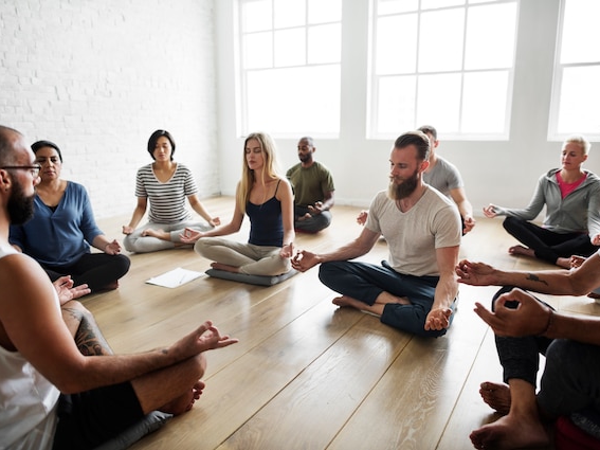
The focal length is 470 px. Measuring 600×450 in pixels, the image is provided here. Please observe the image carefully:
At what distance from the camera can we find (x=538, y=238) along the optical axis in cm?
394

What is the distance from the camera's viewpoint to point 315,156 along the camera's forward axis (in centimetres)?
693

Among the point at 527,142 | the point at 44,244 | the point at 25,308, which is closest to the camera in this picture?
the point at 25,308

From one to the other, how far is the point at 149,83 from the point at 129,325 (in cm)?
466

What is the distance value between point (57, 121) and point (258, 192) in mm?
3190

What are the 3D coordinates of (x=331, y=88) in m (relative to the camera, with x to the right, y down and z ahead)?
(0.46, -1.98, 6.84)

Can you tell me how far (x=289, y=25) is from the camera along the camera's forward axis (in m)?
7.01

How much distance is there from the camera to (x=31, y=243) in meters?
2.92

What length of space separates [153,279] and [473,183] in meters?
4.27

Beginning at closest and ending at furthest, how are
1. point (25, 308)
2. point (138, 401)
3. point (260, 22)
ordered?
point (25, 308) < point (138, 401) < point (260, 22)

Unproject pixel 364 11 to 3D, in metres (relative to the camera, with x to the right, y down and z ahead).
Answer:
(0.85, -2.81, 6.19)

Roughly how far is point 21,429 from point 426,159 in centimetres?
206

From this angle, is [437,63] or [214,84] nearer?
[437,63]

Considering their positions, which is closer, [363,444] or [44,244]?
[363,444]

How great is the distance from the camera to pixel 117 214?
20.2 ft

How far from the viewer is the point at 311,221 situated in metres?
4.96

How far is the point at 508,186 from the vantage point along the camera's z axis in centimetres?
583

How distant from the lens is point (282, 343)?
2.39m

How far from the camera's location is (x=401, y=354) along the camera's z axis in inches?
89.1

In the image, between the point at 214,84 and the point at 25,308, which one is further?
the point at 214,84

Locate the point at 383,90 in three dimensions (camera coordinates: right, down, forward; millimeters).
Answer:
(1141, -1836, 6448)

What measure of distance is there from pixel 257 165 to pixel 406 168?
1230 mm

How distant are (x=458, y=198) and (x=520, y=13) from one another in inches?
104
